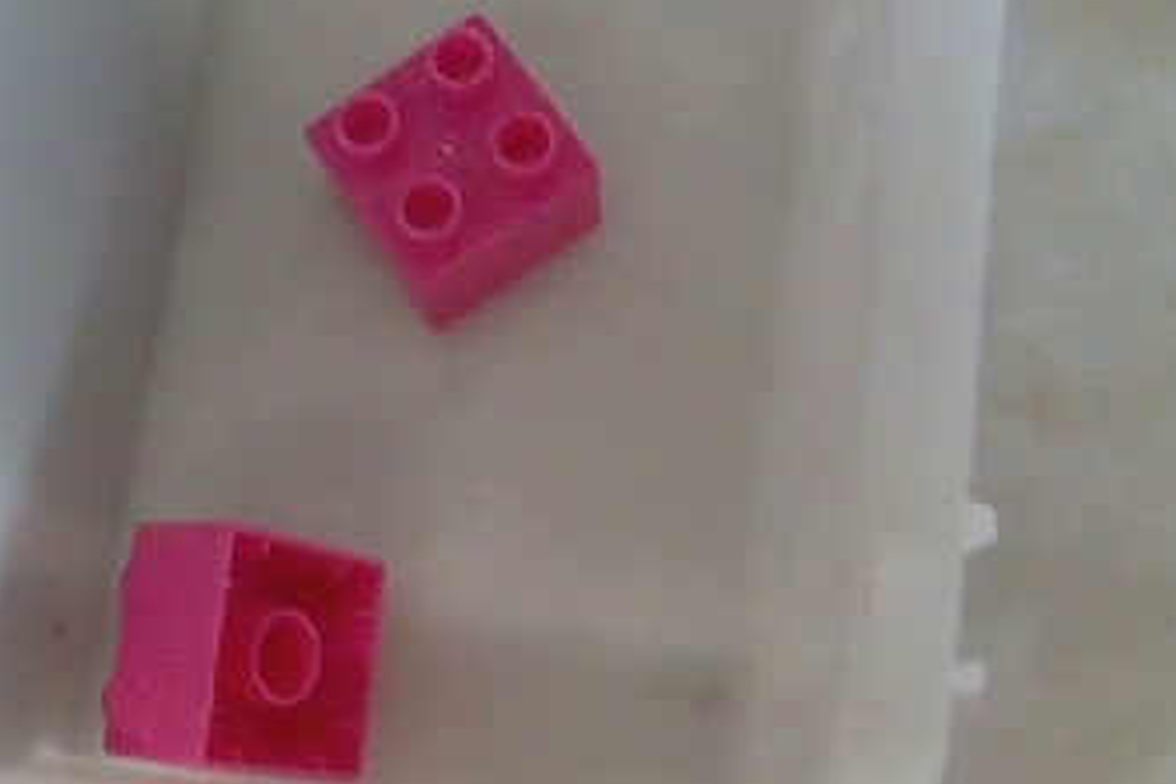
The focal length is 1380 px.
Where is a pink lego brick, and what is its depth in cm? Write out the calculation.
Position in the image: (460, 166)
Edge pixels: (394, 66), (531, 269)
Apparent span = √((531 - 394)² + (269 - 66)²) = 245 px
True span ≈ 3.5 cm
Distance = focal length · true span / apparent span = 1380 · 3.5 / 245 = 19.7 cm
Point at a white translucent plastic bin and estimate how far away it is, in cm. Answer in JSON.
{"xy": [670, 512], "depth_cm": 20.5}
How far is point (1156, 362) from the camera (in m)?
0.199
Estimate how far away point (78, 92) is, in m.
0.185
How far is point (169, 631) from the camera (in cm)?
18.0
